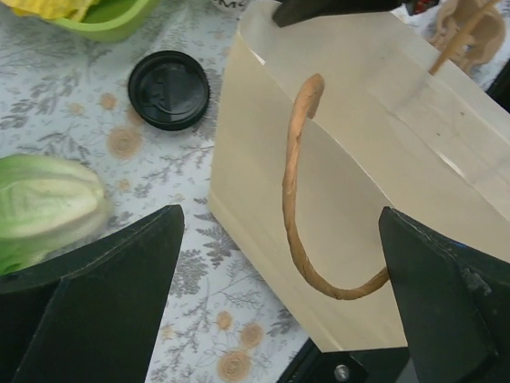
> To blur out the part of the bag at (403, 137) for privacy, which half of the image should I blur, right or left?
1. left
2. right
2.
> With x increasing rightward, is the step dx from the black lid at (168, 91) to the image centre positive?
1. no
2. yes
2.
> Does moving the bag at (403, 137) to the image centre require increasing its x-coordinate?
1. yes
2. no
2.
